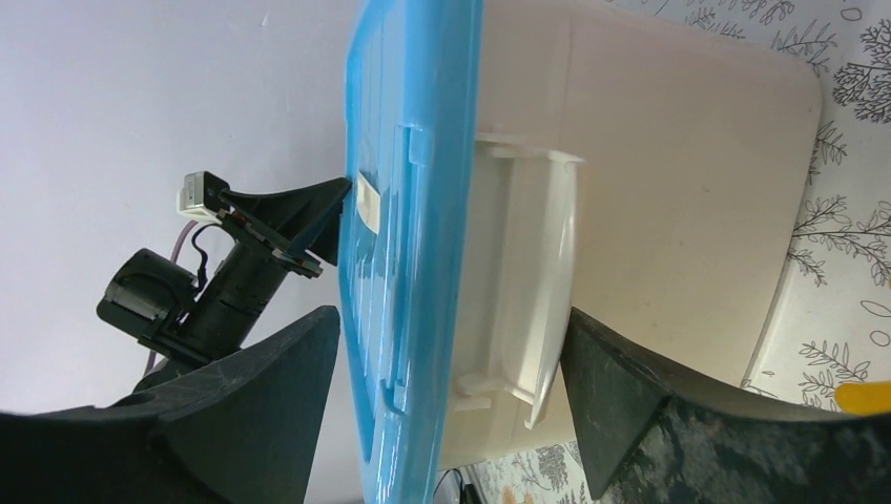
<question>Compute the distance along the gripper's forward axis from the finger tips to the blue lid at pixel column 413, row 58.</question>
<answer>2.3 cm</answer>
